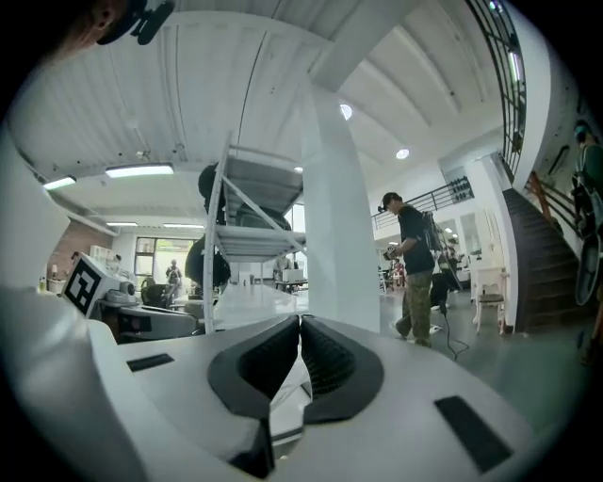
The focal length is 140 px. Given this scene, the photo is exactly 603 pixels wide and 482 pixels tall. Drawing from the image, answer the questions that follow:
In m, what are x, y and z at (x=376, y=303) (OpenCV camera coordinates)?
(0.316, 0.264, 0.546)

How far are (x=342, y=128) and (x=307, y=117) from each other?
0.235 metres

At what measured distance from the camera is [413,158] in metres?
4.211

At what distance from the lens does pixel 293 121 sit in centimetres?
109.3

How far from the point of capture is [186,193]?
234.9cm

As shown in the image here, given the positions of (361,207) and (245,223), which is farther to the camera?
(245,223)

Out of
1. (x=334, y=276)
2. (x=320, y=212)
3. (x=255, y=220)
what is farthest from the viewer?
(x=255, y=220)

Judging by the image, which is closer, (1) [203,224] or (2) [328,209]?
(2) [328,209]

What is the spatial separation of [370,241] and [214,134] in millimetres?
1998

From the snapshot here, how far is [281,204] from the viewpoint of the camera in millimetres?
1269

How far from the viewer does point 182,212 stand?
2843 mm

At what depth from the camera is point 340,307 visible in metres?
0.463

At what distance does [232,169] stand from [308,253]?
0.687 metres

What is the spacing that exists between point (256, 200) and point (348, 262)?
0.966 metres

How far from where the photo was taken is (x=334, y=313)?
0.466 m

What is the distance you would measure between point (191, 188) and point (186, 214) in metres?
1.013

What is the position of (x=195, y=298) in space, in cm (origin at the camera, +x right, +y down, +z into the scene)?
(-178.1, 93.7, 193.3)

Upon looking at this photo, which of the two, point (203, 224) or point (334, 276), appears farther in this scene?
point (203, 224)

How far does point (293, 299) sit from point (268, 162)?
2.976 feet

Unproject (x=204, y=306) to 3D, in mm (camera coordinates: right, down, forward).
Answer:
(-387, 253, 467)

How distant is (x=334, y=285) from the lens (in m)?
0.482

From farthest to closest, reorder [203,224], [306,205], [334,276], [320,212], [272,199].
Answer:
[203,224], [272,199], [306,205], [320,212], [334,276]

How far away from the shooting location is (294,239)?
708 millimetres
